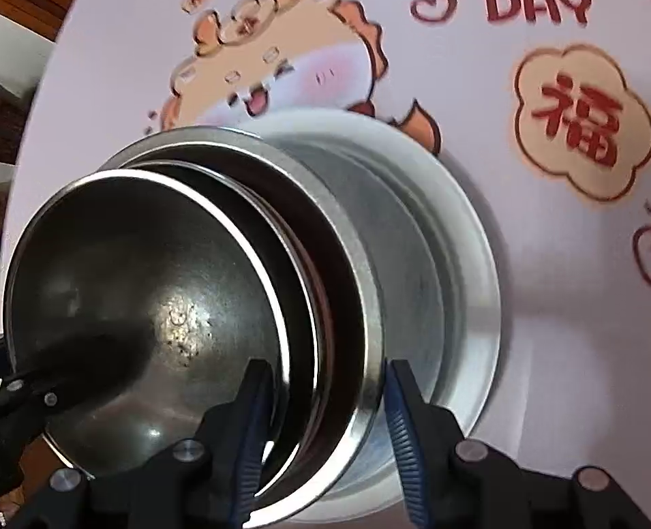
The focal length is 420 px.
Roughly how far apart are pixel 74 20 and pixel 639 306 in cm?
64.9

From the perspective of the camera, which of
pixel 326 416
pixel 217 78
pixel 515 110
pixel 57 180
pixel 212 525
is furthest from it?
pixel 57 180

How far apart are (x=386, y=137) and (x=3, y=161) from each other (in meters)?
1.456

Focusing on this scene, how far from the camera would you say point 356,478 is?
18.2cm

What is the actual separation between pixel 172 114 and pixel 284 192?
0.215 meters

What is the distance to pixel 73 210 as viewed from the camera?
123 millimetres

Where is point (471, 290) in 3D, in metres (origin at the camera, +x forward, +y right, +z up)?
(0.175, 0.064, -0.011)

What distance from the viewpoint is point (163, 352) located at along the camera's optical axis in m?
0.148

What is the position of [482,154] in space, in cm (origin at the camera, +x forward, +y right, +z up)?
(19.9, 8.1, 5.7)

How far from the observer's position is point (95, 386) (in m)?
0.132

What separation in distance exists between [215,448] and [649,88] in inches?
10.08

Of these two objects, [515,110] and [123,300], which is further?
[515,110]

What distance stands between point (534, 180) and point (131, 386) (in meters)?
0.205

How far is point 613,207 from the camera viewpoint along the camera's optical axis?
169 mm

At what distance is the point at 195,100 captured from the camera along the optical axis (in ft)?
0.928

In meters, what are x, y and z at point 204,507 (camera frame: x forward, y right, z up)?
(0.066, -0.022, -0.045)

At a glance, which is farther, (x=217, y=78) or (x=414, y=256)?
(x=217, y=78)

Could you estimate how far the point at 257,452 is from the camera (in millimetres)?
91

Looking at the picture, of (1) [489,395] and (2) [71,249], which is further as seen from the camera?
(1) [489,395]

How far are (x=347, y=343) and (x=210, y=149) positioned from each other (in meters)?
0.081

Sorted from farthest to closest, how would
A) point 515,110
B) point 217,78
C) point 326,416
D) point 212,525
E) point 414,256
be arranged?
point 217,78, point 515,110, point 414,256, point 326,416, point 212,525

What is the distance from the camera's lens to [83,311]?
0.468 ft

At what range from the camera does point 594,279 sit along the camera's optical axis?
0.558 ft
